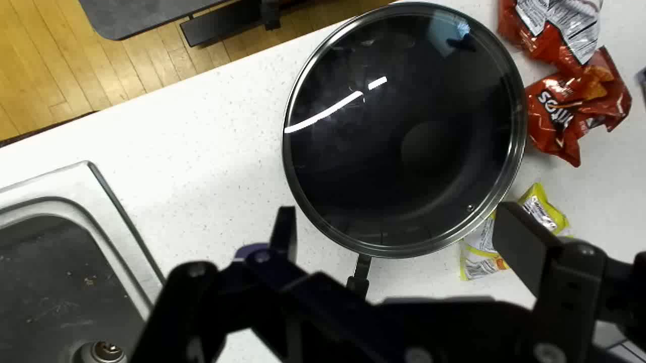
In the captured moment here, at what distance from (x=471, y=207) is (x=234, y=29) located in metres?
0.939

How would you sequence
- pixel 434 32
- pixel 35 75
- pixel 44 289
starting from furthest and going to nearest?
1. pixel 35 75
2. pixel 44 289
3. pixel 434 32

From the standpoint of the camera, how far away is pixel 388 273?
0.514m

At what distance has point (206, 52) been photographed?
120.2 cm

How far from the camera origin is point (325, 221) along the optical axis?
420 mm

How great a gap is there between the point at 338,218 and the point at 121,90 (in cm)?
104.7

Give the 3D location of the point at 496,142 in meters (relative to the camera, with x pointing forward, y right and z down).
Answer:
(0.454, 0.210, -0.043)

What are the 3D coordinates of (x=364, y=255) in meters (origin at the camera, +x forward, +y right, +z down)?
(0.438, 0.045, 0.093)

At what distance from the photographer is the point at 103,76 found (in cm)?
116.2

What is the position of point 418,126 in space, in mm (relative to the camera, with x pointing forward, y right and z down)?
(344, 86, -47)

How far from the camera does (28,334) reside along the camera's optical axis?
1.919 ft

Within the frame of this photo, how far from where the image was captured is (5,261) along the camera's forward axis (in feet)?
1.792

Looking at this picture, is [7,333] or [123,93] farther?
[123,93]

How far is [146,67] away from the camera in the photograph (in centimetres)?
117.7

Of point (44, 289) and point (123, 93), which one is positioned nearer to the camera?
point (44, 289)

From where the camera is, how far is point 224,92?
41.8 cm

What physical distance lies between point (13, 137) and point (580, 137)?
1.479m

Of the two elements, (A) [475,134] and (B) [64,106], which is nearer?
(A) [475,134]

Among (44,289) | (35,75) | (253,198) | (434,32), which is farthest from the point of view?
(35,75)

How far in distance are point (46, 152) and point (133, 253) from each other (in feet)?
0.482

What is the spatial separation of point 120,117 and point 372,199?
30.8cm

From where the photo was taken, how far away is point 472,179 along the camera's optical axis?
47.8 centimetres

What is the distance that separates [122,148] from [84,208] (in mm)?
84
